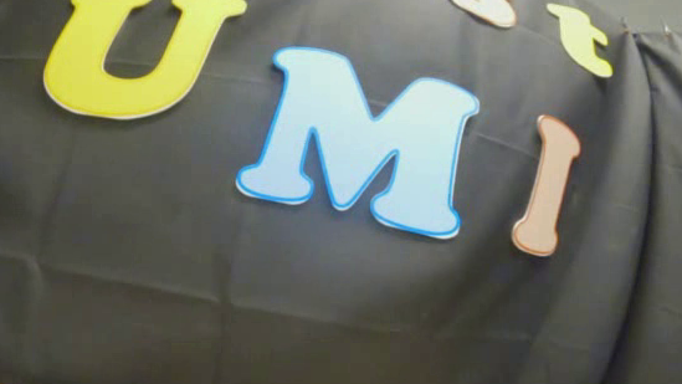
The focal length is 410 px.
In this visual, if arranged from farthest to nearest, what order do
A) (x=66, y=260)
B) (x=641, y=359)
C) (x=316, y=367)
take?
(x=641, y=359)
(x=316, y=367)
(x=66, y=260)

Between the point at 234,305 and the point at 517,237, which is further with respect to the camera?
the point at 517,237

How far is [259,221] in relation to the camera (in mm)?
668

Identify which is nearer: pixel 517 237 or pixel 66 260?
pixel 66 260

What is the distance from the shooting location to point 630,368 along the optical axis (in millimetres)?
804

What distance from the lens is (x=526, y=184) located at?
84.5 cm

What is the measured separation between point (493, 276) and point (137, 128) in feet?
2.546

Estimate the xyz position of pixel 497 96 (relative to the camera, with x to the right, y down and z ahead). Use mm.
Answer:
(354, -266, 845)

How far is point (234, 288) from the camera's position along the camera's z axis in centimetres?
64.3

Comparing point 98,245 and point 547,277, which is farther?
point 547,277

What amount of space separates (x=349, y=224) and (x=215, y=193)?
245 mm

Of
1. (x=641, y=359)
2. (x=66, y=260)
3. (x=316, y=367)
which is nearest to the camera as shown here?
(x=66, y=260)

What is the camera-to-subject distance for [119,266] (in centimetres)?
58.9

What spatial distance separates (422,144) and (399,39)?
0.882 ft

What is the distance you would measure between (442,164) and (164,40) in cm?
60.0

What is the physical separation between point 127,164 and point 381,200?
0.460 meters

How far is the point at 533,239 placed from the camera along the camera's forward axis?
0.825 meters

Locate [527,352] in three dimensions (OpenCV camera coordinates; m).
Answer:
(0.469, 0.413, 0.820)

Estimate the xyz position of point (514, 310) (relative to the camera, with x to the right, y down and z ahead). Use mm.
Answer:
(406, 283, 811)

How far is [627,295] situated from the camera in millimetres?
954

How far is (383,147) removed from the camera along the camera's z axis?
2.454 feet

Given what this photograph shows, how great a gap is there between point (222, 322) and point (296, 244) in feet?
0.666

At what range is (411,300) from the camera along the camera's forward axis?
0.735 metres
